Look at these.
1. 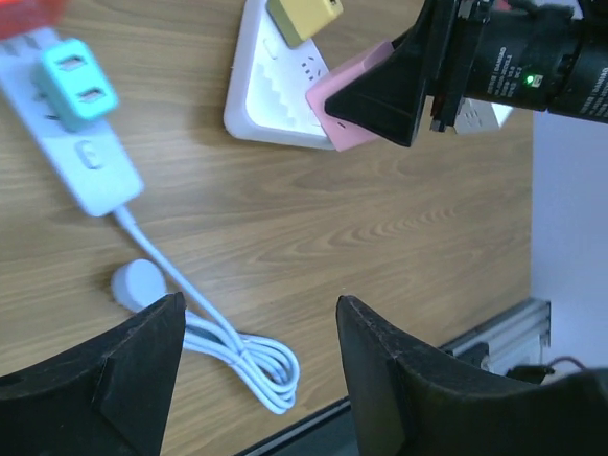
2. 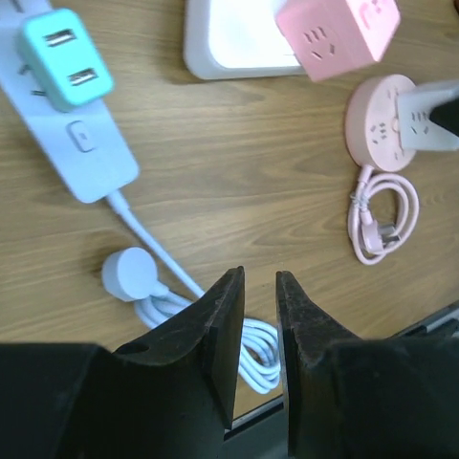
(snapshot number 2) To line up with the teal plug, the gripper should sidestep left.
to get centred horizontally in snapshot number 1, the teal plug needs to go right.
